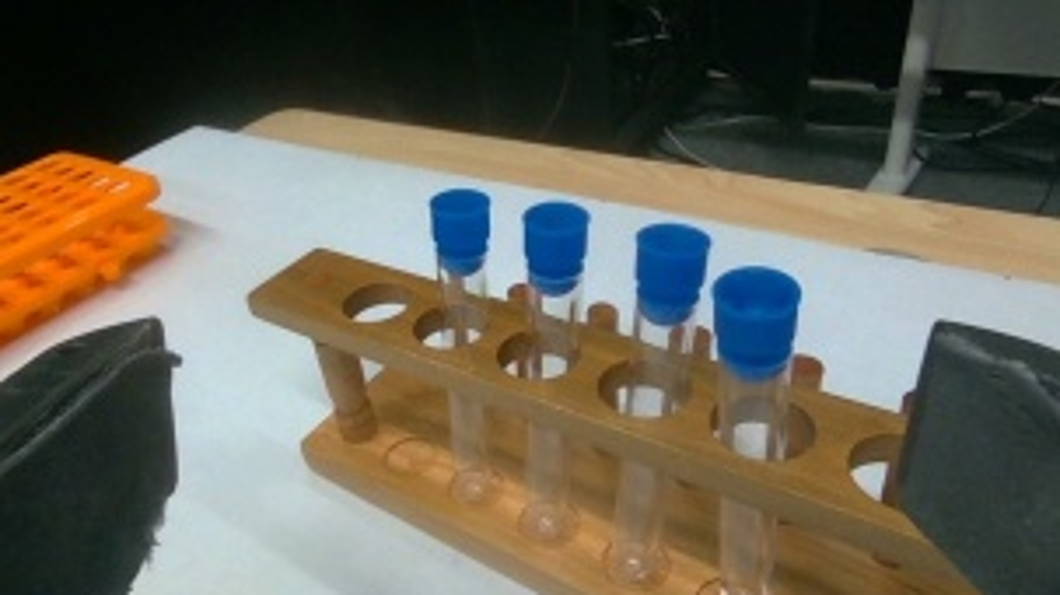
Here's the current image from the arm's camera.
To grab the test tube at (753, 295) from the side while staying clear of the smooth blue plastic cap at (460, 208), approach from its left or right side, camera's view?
Right
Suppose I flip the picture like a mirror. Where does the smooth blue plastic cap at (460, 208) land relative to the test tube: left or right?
Right
